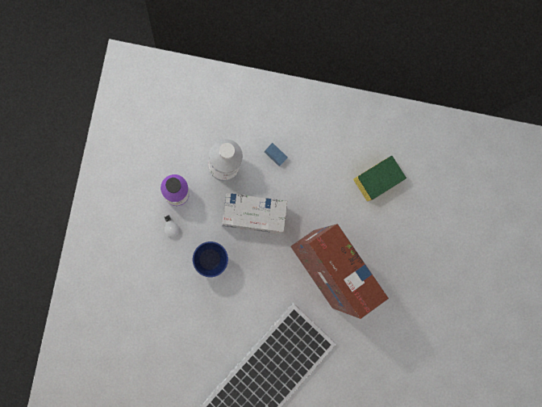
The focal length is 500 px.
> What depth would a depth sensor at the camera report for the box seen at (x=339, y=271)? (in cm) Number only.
92.3
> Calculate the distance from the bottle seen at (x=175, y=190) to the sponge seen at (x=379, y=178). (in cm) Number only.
45.8
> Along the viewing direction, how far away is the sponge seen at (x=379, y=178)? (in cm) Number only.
112.7
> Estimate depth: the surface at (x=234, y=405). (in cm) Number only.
105.1
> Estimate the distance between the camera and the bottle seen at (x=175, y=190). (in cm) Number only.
97.0
